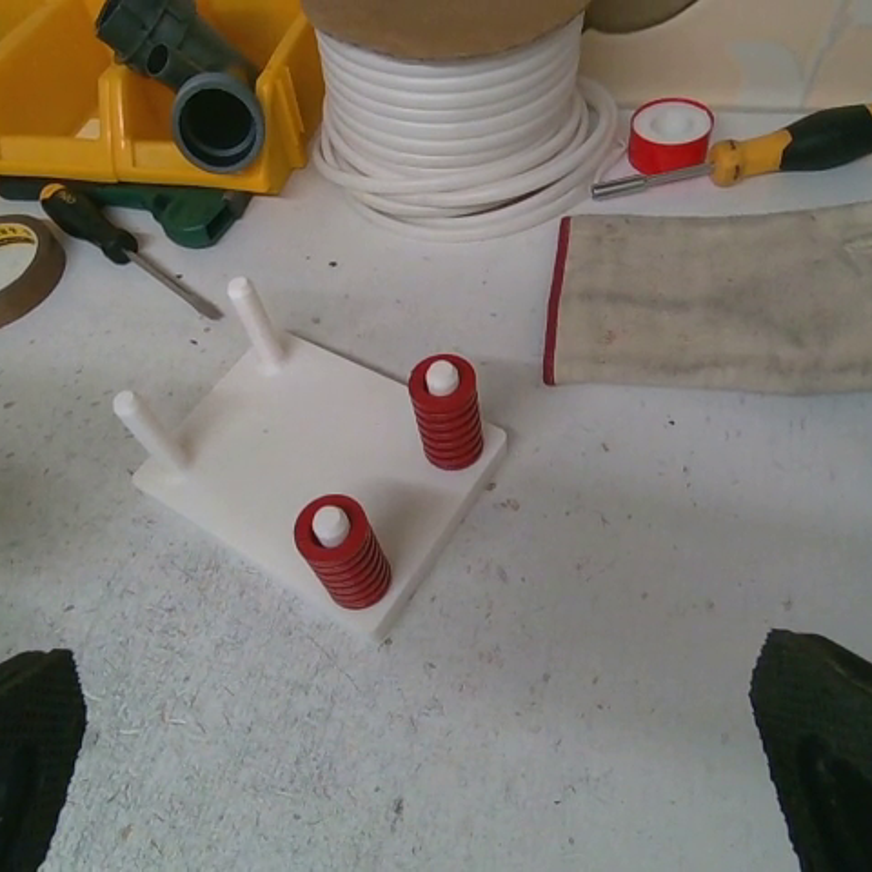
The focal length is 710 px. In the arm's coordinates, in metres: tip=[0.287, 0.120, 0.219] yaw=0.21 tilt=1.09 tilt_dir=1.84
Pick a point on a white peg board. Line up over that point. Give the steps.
White peg board: at (277, 427)
Where the gripper would land: (478, 842)
Offset right in the image ≈ -0.094 m
Offset up in the image ≈ 0.190 m
Image right, in the arm's axes = (cos(yaw), sin(yaw)) = (cos(0.21), sin(0.21)) = (0.978, 0.208)
Image up, in the arm's axes = (-sin(yaw), cos(yaw)) = (-0.208, 0.978)
Move = offset right × image right + offset up × image up = -0.094 × (0.978, 0.208) + 0.190 × (-0.208, 0.978) = (-0.131, 0.166) m
New position = tip + move = (0.287, 0.120) + (-0.131, 0.166) = (0.156, 0.286) m
Distance to move = √((-0.131)² + 0.166²) = 0.211 m
Lined up before moving (within 0.02 m)? 0.211 ≥ 0.02, so no
